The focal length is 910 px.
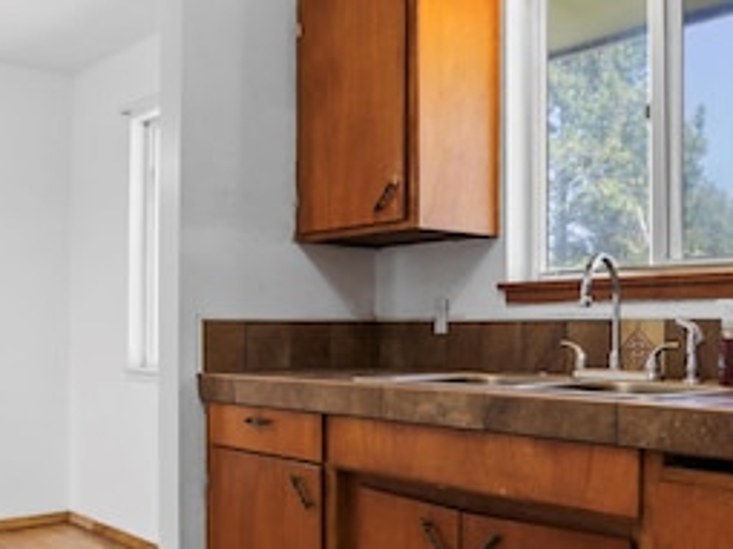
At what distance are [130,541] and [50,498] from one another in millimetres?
812

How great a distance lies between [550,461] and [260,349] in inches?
52.8

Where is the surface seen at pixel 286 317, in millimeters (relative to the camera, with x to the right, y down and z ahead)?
(-246, 139, 2855)

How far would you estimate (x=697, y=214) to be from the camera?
87.6 inches

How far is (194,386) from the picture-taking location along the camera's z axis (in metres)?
2.65

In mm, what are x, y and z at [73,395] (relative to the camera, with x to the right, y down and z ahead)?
(-1604, 674, 5082)

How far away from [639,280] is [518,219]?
0.54 metres

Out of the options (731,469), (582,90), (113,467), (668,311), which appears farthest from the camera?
(113,467)

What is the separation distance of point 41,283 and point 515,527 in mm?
3950

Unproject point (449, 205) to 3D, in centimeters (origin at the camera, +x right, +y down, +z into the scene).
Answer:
(24, -19, 254)

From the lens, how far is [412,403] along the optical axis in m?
1.89

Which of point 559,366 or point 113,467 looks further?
point 113,467

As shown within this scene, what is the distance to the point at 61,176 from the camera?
5154mm

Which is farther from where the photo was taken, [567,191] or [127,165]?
[127,165]

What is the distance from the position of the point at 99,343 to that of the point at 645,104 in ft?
11.1

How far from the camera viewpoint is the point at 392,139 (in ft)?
8.34

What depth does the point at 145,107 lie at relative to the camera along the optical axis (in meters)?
4.53

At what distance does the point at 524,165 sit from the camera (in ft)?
8.74

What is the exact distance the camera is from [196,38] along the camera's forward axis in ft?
9.00

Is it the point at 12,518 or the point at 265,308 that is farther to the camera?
the point at 12,518

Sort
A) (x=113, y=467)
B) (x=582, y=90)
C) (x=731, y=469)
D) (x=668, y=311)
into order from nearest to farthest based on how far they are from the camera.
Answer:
1. (x=731, y=469)
2. (x=668, y=311)
3. (x=582, y=90)
4. (x=113, y=467)

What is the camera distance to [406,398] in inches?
75.1

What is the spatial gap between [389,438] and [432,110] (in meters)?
0.98
